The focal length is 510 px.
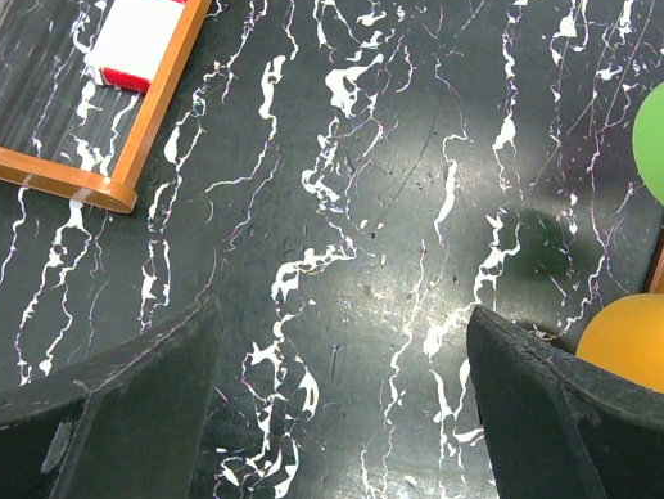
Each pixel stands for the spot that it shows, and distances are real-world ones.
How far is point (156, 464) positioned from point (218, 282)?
241 millimetres

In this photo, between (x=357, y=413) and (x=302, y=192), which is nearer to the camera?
(x=357, y=413)

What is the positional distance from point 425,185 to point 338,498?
0.704 ft

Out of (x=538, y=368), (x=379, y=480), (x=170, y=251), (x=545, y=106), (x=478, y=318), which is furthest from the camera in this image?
(x=545, y=106)

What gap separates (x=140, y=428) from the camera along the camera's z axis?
0.309 feet

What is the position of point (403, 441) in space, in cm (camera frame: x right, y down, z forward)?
(4.6, 12.3, 31.9)

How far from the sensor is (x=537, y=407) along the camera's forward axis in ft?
0.300

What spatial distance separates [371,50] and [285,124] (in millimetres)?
89

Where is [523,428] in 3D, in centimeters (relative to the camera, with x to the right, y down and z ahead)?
(3.8, 3.6, 9.9)

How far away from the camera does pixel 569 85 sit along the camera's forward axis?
1.243ft

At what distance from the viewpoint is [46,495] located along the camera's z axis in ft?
0.217

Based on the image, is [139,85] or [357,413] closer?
[357,413]

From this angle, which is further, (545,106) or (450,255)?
(545,106)

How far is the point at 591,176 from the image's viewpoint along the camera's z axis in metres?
0.362

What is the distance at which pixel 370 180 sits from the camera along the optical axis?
35.7 cm

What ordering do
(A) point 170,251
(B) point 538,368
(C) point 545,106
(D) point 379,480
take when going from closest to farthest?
(B) point 538,368 < (D) point 379,480 < (A) point 170,251 < (C) point 545,106

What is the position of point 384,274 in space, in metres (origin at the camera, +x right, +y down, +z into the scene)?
(0.036, 0.017, 0.342)

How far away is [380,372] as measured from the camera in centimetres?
32.8

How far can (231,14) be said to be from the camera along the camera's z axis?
1.257 ft

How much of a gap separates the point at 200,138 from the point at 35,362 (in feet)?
0.599

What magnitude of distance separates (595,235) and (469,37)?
0.177 metres

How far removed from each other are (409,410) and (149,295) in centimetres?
18.6

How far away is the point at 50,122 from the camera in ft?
1.176
